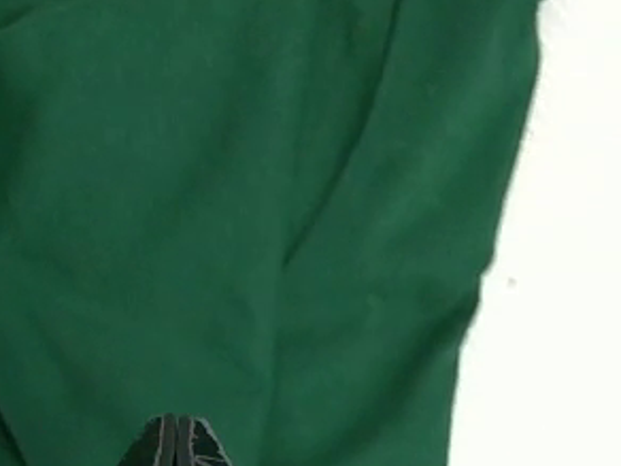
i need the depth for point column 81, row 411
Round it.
21cm.
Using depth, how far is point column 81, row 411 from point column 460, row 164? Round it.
13cm.
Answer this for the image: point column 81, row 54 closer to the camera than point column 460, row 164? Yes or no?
Yes.
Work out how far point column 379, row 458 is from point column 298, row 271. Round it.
6cm.
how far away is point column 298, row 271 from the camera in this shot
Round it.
24cm.
